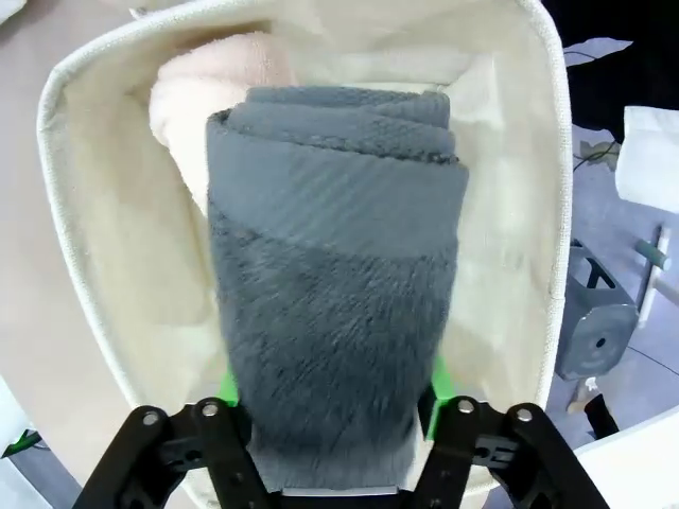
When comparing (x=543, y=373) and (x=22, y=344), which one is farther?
(x=22, y=344)

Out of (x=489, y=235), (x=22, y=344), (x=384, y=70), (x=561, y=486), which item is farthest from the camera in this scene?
(x=22, y=344)

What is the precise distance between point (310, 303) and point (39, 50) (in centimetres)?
30.2

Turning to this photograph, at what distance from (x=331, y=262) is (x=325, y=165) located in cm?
2.1

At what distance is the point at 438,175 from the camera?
8.4 cm

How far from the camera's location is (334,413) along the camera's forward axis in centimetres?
9.9

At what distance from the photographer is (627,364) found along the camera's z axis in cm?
146.9

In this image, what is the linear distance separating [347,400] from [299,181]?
5.7 centimetres

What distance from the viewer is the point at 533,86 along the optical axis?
0.148 m

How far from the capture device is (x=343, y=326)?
0.297ft

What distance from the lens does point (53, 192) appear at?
0.130 meters

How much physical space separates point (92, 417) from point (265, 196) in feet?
1.319

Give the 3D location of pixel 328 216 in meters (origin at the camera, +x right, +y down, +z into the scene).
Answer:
(-0.003, -0.010, 0.083)

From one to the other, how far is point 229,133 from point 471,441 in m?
0.094

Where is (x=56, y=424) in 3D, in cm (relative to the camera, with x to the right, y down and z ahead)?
(-33.9, 19.5, 34.5)

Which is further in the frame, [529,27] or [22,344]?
[22,344]

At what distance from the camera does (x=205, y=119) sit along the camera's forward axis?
0.152 m

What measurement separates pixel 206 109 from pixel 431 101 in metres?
0.107

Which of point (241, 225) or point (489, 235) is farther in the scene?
point (489, 235)

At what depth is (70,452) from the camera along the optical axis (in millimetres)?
366

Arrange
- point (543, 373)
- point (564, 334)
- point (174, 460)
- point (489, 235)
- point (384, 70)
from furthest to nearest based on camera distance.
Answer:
1. point (564, 334)
2. point (489, 235)
3. point (384, 70)
4. point (543, 373)
5. point (174, 460)

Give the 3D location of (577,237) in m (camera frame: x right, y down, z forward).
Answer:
(0.874, -0.092, 1.240)

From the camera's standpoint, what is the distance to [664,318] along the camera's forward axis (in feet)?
4.522
